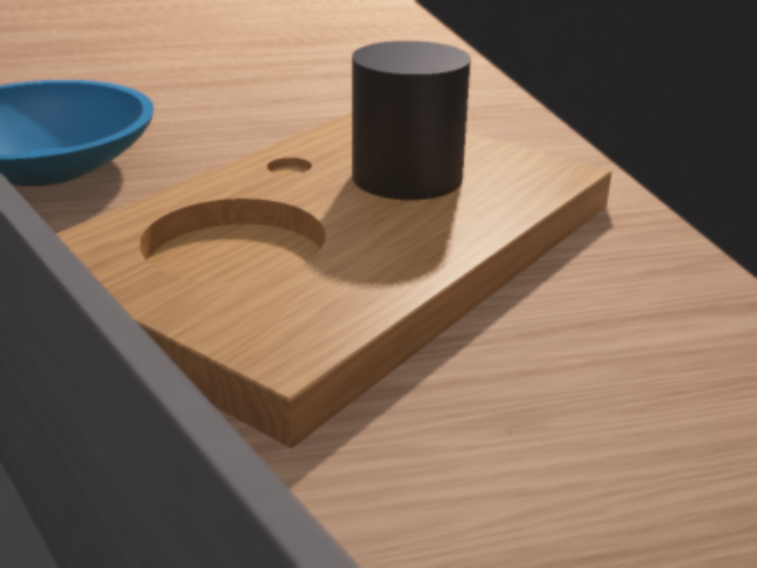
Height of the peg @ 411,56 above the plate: 40 millimetres
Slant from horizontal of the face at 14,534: 0°
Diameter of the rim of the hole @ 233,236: 52 millimetres
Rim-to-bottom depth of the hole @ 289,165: 3 millimetres
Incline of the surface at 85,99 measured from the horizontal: 50°
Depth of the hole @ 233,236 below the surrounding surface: 9 millimetres
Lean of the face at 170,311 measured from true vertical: 90°
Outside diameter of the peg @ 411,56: 36 millimetres
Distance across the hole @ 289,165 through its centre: 15 millimetres
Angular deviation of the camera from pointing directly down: 60°
